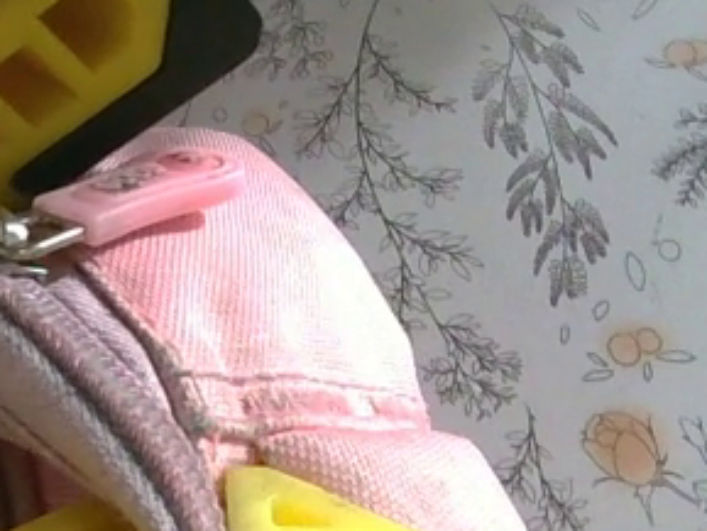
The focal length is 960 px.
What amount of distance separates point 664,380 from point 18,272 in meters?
0.20

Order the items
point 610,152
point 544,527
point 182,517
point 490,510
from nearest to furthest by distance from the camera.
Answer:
point 182,517 < point 490,510 < point 544,527 < point 610,152

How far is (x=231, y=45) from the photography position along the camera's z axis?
118mm

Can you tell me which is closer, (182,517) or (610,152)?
(182,517)

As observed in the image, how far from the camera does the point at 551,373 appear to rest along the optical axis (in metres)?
0.26

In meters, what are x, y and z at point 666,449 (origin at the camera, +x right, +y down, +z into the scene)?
(0.074, 0.044, 0.251)

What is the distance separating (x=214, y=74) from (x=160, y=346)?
44 mm

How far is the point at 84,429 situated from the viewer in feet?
0.26

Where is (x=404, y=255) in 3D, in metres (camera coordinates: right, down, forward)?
(0.014, -0.003, 0.283)

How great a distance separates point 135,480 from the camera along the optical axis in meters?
0.08

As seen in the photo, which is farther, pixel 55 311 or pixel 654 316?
pixel 654 316

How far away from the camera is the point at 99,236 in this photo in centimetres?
9.4

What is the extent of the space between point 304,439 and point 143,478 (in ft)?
0.07

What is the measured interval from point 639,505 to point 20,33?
0.19 metres

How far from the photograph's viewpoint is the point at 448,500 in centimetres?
10.1

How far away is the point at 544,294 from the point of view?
0.896ft

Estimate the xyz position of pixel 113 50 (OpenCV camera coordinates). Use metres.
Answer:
(-0.030, -0.027, 0.114)

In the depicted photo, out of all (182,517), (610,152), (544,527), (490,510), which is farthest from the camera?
(610,152)

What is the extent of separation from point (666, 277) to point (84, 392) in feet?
0.72

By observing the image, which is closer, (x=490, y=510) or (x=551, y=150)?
(x=490, y=510)

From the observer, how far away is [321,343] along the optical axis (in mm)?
105

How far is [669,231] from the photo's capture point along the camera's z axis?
10.93 inches

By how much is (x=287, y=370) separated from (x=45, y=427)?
27 mm
